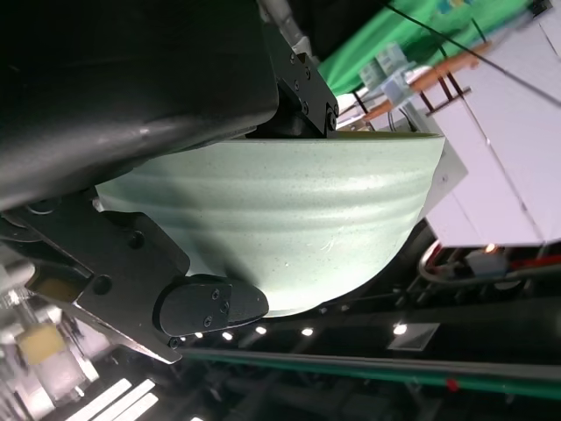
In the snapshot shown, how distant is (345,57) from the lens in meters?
0.71

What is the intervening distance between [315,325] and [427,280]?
1.48m

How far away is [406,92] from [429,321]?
2.95 meters

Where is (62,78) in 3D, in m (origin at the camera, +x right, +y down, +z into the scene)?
(-0.047, -0.028, 0.072)

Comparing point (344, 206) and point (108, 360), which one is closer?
point (344, 206)

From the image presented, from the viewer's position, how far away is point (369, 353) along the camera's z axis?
368.2 cm

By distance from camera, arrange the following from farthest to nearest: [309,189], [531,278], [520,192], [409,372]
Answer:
[531,278] → [409,372] → [520,192] → [309,189]

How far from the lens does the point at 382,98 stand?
2.856ft

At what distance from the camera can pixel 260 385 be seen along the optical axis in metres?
4.00

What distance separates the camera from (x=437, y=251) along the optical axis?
14.413ft

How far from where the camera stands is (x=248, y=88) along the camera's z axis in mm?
105

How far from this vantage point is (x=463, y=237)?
2.06 m

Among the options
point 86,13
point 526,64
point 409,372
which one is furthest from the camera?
point 409,372

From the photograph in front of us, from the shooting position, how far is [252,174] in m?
0.14

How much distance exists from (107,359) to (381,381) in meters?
4.02

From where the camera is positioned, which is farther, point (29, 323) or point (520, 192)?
point (520, 192)

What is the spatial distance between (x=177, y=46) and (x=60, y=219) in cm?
5.5

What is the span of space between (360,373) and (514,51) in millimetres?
2560

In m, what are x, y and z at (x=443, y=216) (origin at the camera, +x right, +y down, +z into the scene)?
(0.959, 0.032, 2.093)

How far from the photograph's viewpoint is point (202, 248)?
6.37 inches

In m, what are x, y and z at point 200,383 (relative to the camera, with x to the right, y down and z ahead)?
(-1.211, 2.428, 4.819)

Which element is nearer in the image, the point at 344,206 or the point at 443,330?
the point at 344,206
